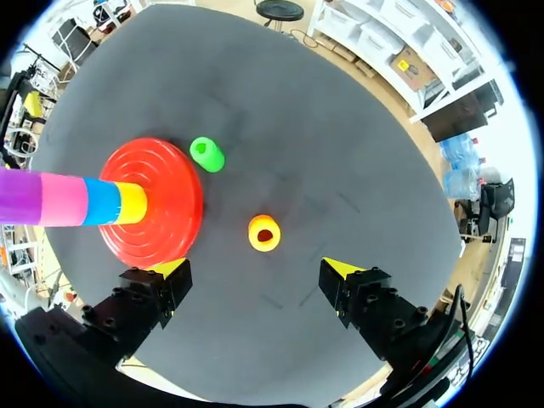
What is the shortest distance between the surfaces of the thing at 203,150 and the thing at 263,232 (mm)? 67
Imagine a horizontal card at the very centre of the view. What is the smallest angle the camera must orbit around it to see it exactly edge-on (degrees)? 86
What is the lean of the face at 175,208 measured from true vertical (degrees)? 86
